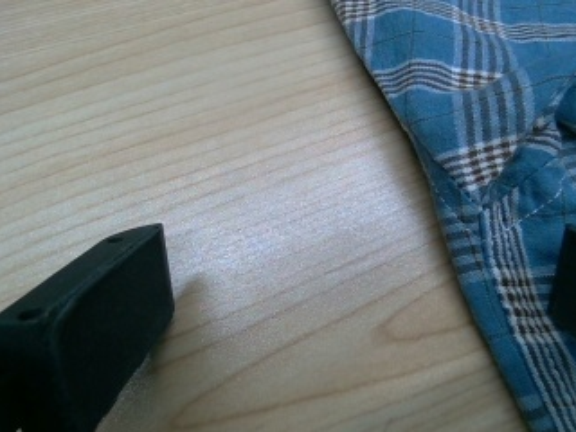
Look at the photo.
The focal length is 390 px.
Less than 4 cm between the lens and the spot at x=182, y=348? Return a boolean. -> false
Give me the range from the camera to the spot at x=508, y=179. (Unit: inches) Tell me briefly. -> The camera is separated from the spot at x=508, y=179 by 3.7 in.
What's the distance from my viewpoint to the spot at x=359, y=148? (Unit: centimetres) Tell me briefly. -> In this image, the depth of the spot at x=359, y=148 is roughly 11.6 cm.
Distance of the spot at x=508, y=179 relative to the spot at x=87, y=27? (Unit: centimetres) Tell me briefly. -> Straight-line distance, the spot at x=87, y=27 to the spot at x=508, y=179: 15.2 cm.
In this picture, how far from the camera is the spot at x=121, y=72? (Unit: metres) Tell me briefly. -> The spot at x=121, y=72 lies at roughly 0.137 m from the camera.
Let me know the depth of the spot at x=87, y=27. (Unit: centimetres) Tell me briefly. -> The spot at x=87, y=27 appears at a camera distance of 14.8 cm.
